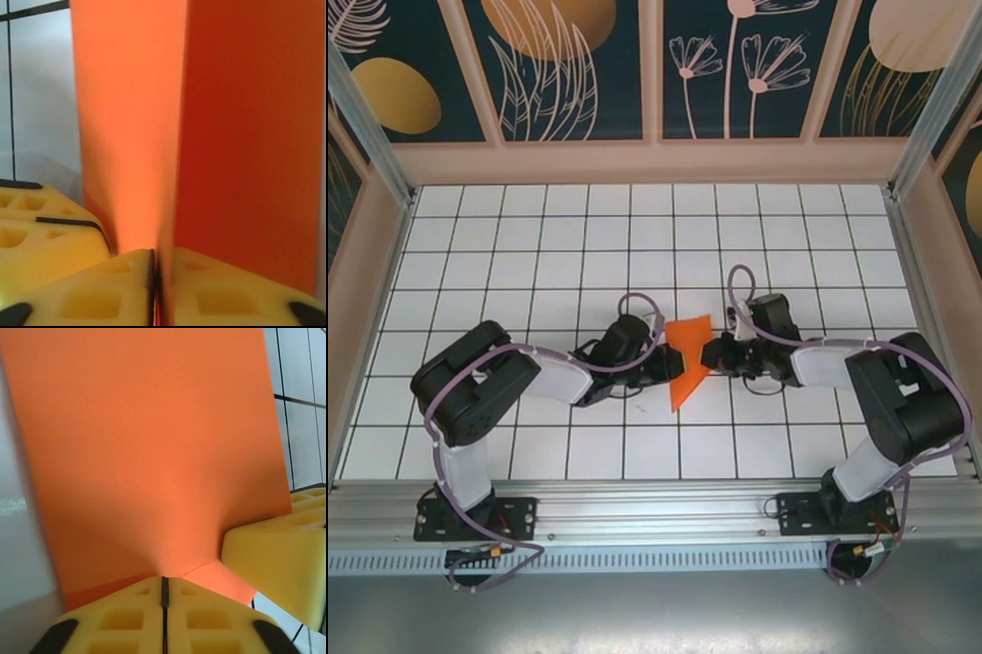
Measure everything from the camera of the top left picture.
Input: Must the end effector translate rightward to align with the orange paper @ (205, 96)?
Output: Yes.
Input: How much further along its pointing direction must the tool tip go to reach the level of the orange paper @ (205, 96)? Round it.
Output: About 2 centimetres.
